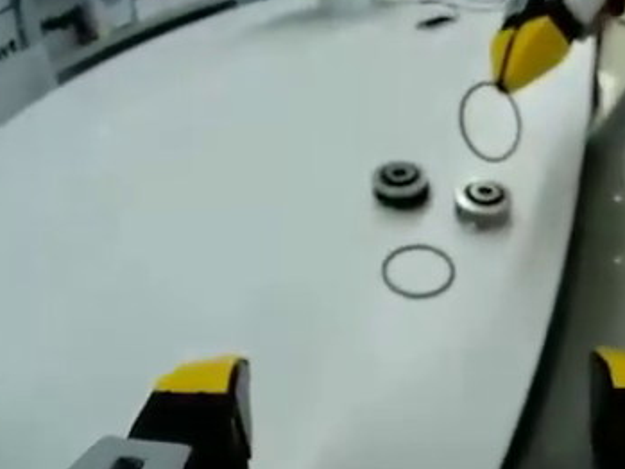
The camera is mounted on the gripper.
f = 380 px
Using depth, how far is point x=258, y=59 from the wheels located at x=400, y=183 in millimetres? Answer in a sentence. (Use 'can't see it' if it's out of view.)
The distance separating point x=258, y=59 and the wheels located at x=400, y=183 is roughly 467 mm.

For this image, is the camera closer to point x=470, y=310 or not, when compared with point x=410, y=11?
Yes

Now find how far point x=452, y=366 is from point x=197, y=226. Give it in millimetres. Answer in a sentence.
From point x=197, y=226 to point x=452, y=366 it is 214 mm.

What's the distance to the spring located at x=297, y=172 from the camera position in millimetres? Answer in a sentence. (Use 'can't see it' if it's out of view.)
can't see it

